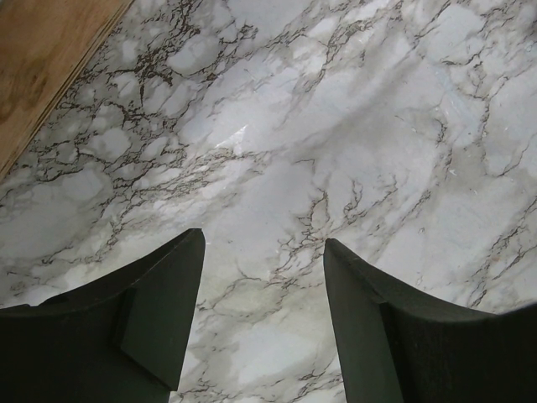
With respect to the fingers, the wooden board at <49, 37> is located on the left.
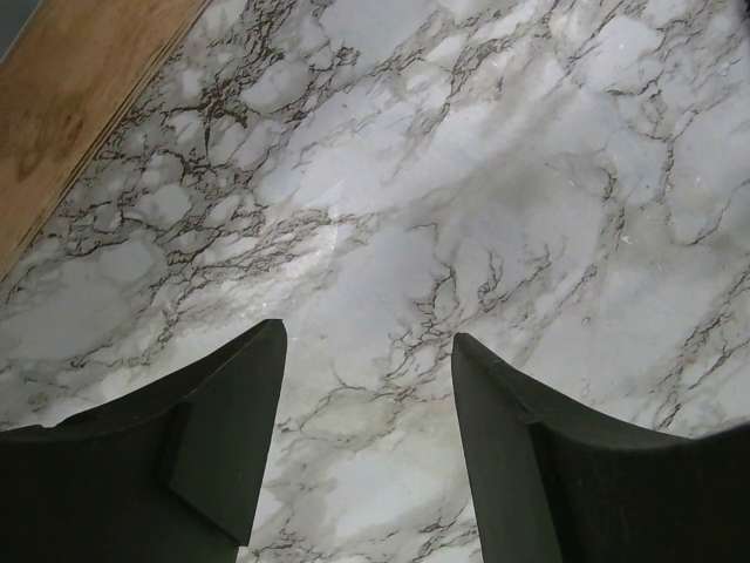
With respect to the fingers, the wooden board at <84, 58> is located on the left.
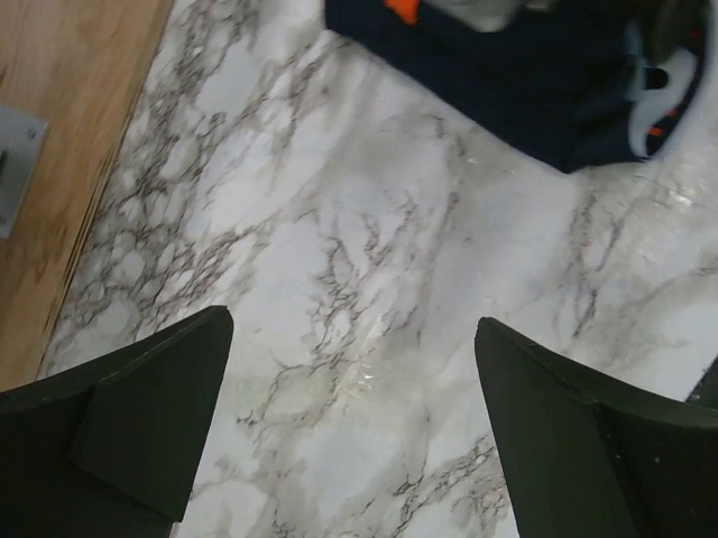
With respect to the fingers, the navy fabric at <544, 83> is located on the right.
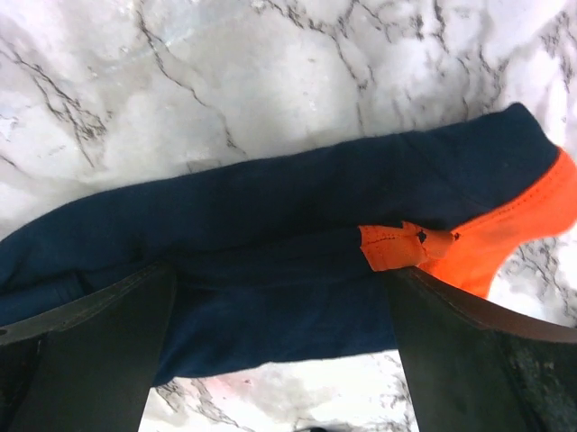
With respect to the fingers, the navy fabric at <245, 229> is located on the left.
